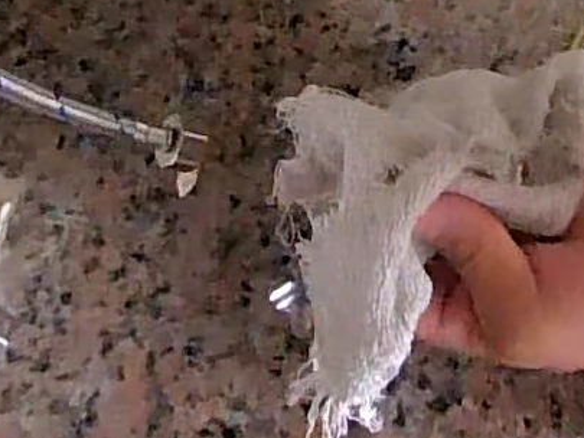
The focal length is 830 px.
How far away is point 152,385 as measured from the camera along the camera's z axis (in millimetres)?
380

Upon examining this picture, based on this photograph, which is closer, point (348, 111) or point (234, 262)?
point (348, 111)

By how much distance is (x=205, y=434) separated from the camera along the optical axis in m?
0.367

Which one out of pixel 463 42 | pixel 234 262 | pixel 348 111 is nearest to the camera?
pixel 348 111

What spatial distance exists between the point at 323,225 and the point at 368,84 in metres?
0.180

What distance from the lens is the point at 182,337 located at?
0.390 metres

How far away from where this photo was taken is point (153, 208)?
425mm

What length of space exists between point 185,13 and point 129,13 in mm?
34

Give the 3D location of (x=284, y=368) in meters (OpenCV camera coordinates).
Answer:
(-0.003, 0.066, 0.375)

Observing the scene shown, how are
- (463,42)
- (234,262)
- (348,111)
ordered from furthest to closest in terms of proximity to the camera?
(463,42), (234,262), (348,111)

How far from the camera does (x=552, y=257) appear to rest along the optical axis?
0.296 m

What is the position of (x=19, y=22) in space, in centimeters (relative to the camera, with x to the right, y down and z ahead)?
(-16.0, -11.7, 50.5)

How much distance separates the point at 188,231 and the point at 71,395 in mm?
92

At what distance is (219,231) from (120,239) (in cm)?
4.9

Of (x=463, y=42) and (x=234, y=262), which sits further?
(x=463, y=42)

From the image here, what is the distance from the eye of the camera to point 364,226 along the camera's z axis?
0.899 ft

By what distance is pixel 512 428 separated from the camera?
35.0 cm

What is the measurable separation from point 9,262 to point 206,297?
0.329 feet

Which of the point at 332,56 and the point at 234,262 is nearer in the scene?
the point at 234,262

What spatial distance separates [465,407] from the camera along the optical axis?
357 millimetres

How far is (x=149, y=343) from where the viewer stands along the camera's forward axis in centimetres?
39.0

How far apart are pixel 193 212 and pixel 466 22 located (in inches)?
7.51

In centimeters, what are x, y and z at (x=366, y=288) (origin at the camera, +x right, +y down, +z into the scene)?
(2.6, 2.4, 28.0)
